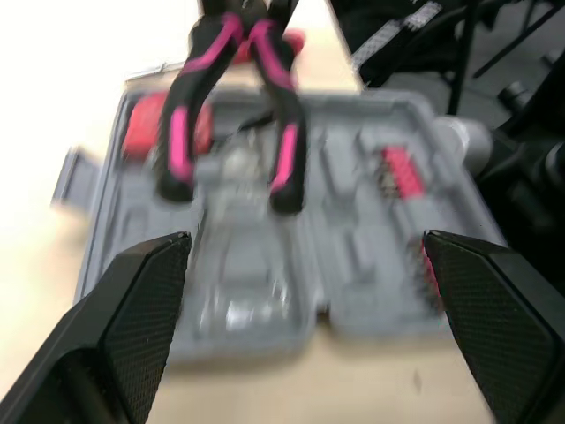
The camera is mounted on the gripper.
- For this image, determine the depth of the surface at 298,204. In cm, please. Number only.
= 12.9
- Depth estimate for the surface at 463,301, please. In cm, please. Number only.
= 8.2
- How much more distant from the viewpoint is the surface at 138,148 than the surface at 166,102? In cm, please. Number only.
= 9.2
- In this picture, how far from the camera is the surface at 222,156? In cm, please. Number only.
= 25.1
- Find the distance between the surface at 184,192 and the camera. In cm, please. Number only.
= 12.6
